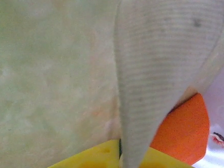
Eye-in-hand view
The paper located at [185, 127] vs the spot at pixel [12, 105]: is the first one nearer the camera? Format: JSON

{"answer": false}

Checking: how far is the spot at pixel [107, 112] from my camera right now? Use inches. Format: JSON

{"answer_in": 8.6}

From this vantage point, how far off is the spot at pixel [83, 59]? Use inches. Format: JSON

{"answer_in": 5.5}

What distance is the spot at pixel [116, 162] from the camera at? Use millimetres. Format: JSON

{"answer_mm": 71}

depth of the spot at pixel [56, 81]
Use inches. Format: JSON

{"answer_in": 5.4}

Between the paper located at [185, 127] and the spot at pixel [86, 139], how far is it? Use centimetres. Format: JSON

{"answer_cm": 21.8}

